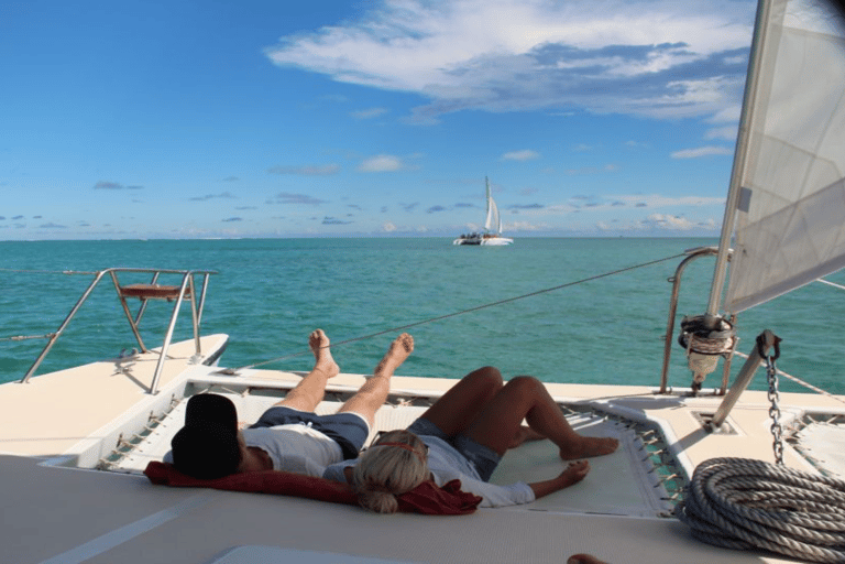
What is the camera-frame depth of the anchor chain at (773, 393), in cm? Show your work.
Edges: (771, 334), (775, 463)
True size across the view ≈ 38.8 cm
Size in the image = √((775 - 771)² + (463 - 334)²) = 129 px
Focal length ≈ 650 px
Depth = focal length × true size / size in the image = 650 × 38.8 / 129 = 195.5 cm
